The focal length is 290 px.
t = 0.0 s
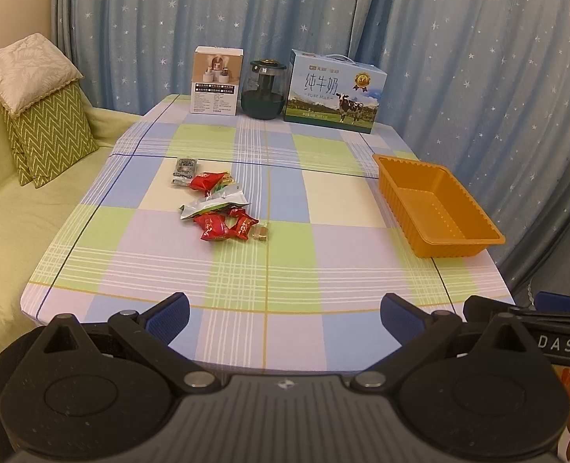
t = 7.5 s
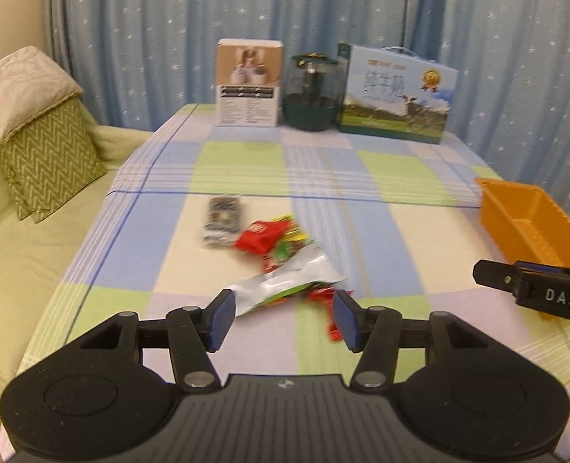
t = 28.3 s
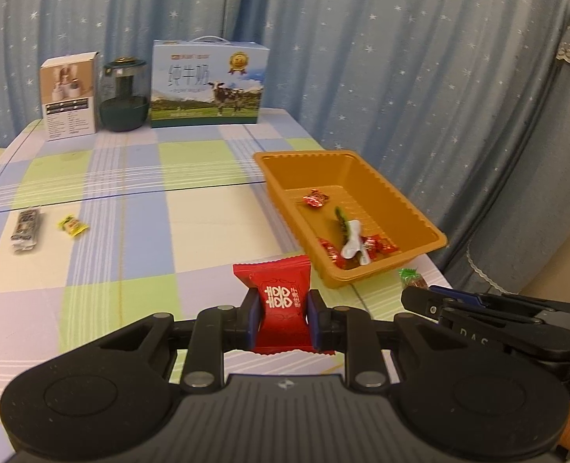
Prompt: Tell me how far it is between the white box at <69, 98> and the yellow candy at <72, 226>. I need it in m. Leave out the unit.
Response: 0.37

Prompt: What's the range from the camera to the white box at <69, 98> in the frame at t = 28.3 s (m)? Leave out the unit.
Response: 0.48

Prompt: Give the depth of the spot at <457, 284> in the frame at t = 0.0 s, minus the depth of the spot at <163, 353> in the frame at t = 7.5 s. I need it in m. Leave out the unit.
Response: 0.21

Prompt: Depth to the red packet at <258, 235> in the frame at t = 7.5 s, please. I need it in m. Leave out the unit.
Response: 0.31

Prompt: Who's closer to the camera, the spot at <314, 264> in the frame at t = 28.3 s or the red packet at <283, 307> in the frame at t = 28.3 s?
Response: red packet at <283, 307> in the frame at t = 28.3 s

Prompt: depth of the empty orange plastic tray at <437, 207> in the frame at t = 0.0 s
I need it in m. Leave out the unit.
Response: 0.61

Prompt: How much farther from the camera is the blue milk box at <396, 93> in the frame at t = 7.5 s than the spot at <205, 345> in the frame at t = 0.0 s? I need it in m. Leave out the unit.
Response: 0.26

